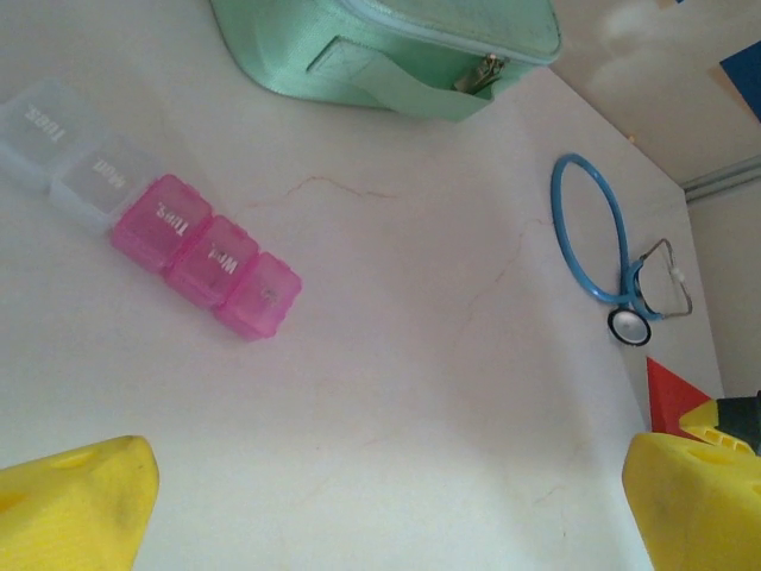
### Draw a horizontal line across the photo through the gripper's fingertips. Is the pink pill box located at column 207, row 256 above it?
yes

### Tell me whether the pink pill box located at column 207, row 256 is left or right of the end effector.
left

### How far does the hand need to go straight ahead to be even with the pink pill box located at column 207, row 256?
about 13.2 cm

